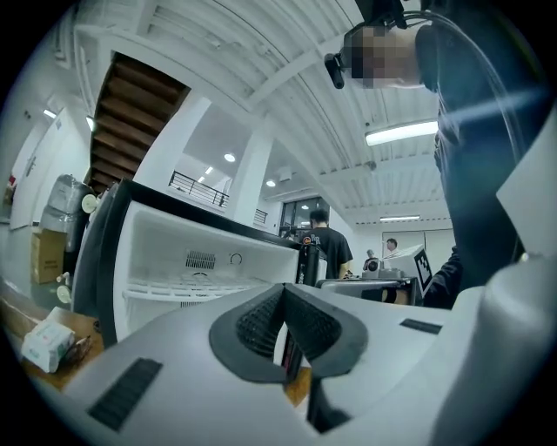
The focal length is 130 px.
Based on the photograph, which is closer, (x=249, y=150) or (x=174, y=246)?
(x=174, y=246)

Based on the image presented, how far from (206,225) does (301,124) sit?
2.08 meters

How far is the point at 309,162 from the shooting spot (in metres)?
2.30

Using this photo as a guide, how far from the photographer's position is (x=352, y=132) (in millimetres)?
1573

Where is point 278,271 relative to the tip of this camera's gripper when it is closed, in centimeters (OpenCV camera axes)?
(-1.5, 10.4, 28.5)

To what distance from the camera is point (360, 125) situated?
1384 mm

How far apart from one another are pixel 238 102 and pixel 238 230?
1.74m

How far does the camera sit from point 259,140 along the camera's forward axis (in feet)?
4.56

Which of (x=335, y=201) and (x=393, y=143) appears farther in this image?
(x=335, y=201)

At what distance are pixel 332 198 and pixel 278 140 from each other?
2.02 meters

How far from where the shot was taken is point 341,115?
1367 mm

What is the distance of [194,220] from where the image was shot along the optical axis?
0.17 m

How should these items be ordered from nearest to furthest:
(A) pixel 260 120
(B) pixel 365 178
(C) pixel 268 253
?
(C) pixel 268 253 → (A) pixel 260 120 → (B) pixel 365 178

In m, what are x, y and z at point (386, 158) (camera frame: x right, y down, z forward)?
(1.879, -1.098, 1.818)

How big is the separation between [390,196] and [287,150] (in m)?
3.00

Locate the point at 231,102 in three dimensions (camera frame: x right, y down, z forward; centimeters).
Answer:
(-56.0, -137.9, 116.5)

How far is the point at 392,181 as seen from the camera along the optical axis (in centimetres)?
231.5

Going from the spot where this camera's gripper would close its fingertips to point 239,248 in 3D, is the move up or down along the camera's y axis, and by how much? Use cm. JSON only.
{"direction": "down", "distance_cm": 4.7}

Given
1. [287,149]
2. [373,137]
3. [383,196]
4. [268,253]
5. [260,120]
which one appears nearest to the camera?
[268,253]

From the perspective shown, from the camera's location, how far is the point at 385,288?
0.12 meters

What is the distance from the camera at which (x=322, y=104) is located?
1.27m

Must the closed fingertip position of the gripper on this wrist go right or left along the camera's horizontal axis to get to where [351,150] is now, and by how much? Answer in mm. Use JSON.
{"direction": "right", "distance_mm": 1184}

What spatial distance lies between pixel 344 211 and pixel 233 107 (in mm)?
3835

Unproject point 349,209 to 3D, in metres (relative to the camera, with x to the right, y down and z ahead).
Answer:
(2.261, -0.381, 4.006)

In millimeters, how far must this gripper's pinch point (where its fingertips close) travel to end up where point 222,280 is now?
367

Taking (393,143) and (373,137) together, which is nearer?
(373,137)

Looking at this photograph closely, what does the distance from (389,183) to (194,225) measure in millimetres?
3506
